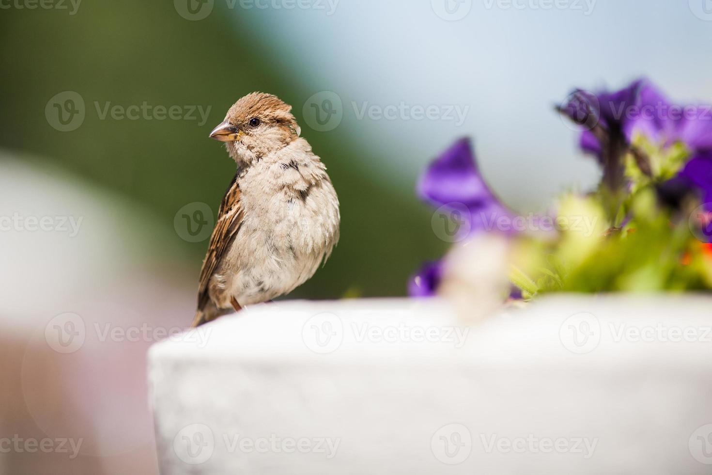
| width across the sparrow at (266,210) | 5.6 cm |
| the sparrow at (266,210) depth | 37.8 cm |
